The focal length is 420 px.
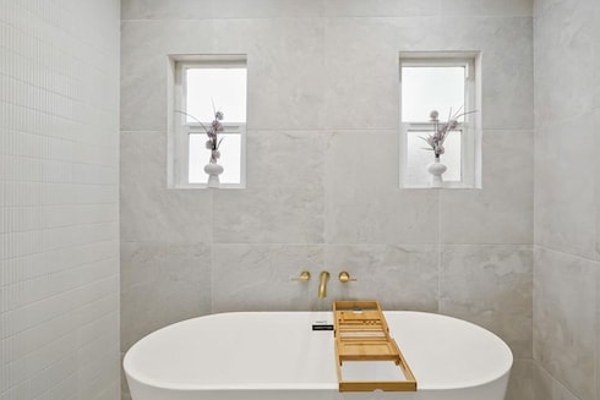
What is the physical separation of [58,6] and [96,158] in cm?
72

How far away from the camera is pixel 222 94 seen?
2.54m

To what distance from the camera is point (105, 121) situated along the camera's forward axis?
2277 mm

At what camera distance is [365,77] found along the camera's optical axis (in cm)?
230

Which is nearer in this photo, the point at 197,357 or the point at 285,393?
the point at 285,393

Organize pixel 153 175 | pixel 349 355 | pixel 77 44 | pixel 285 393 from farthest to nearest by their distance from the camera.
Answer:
pixel 153 175 → pixel 77 44 → pixel 349 355 → pixel 285 393

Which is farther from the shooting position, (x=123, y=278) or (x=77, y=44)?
(x=123, y=278)

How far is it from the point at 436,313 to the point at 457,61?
57.7 inches

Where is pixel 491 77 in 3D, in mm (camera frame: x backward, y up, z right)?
(-2250, 681, 1067)

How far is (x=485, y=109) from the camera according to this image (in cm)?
226

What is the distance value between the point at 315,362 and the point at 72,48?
194 centimetres

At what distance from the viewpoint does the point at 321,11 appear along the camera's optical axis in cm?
231

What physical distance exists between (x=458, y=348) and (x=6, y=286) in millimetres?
2004

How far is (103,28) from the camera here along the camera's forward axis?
224 cm

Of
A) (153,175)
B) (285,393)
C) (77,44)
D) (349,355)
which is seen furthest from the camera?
(153,175)

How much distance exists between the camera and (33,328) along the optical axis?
69.8 inches

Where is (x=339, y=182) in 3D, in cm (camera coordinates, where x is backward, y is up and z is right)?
(-233, 10, 23)

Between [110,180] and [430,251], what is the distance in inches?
71.5

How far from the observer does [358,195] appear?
91.7 inches

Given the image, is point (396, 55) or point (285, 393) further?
point (396, 55)

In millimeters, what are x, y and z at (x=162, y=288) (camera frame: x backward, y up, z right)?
(-2411, -501, -781)

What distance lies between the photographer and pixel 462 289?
229 centimetres

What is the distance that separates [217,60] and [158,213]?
0.96m
